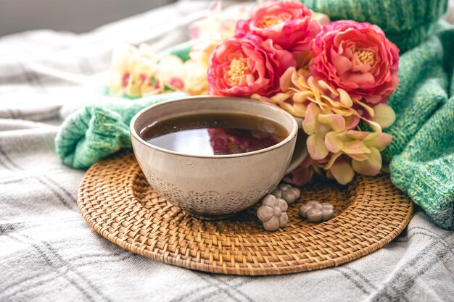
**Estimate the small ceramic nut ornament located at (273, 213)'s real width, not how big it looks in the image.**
2.4 centimetres

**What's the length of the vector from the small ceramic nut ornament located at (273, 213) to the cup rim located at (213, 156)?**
8.4 centimetres

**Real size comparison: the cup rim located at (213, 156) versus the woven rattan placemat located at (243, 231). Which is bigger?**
The woven rattan placemat

